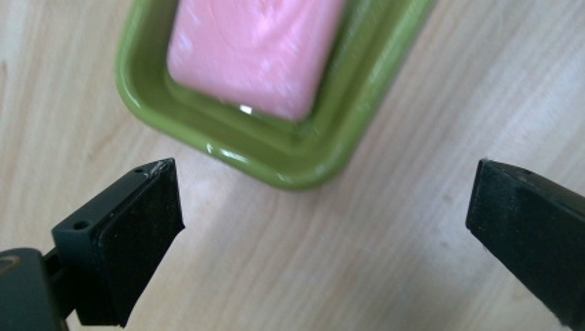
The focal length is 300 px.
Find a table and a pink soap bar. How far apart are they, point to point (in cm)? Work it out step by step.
Table: at (387, 275), depth ≈ 15.2 cm
Pink soap bar: at (255, 47), depth ≈ 9.8 cm
Difference across the image ≈ 11.3 cm
Depth difference = 15.2 − 9.8 = 5.4 cm
Distance = √(difference across the image² + depth difference²) = √(11.3² + 5.4²) = 12.5 cm
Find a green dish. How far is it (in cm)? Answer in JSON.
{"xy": [304, 162], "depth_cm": 11.5}
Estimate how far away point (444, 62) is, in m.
0.13
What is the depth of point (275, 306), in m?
0.16
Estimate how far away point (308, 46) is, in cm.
9.6
